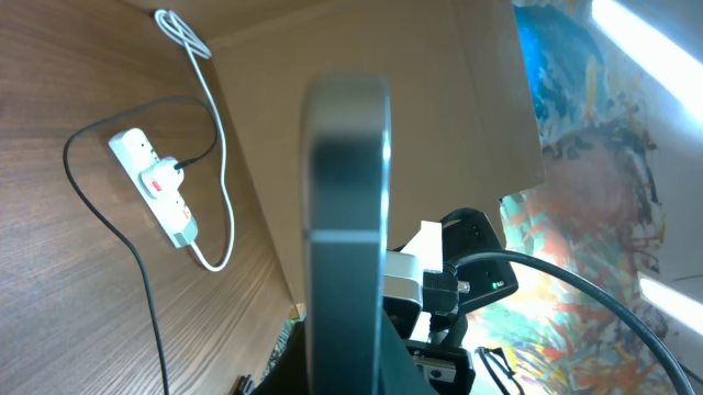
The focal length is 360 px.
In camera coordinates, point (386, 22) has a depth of 885 mm.
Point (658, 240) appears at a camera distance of 2374 mm.
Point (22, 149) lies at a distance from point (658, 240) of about 3156 mm.
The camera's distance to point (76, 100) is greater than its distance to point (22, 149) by 88 mm.
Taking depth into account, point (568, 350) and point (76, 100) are 3149 mm apart.
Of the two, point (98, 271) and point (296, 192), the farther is point (296, 192).
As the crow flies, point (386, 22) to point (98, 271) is 801 mm.
